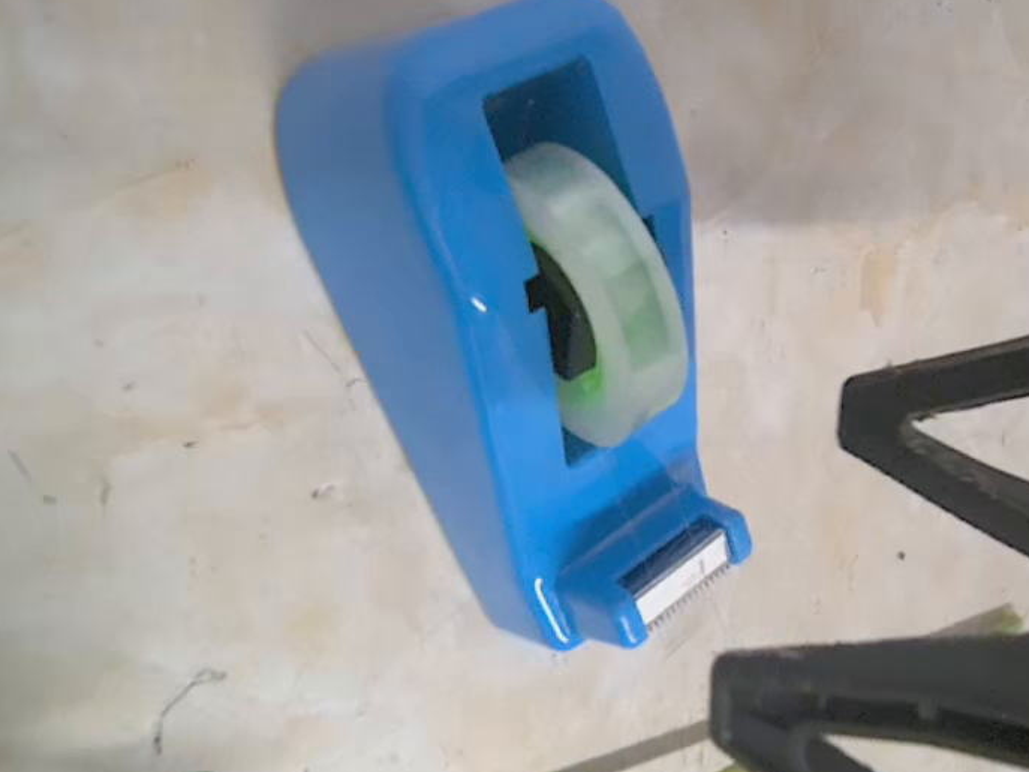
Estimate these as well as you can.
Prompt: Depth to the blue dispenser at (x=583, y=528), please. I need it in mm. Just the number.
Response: 189

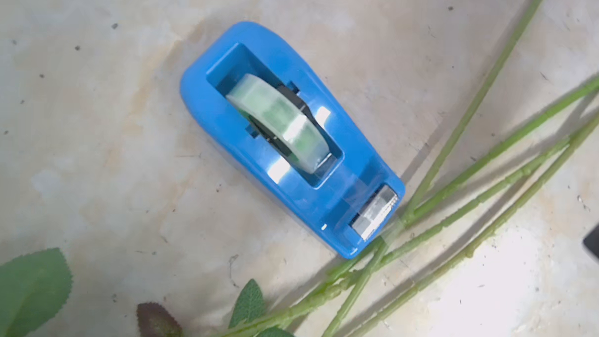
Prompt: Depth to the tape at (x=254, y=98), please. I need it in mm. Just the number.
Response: 137

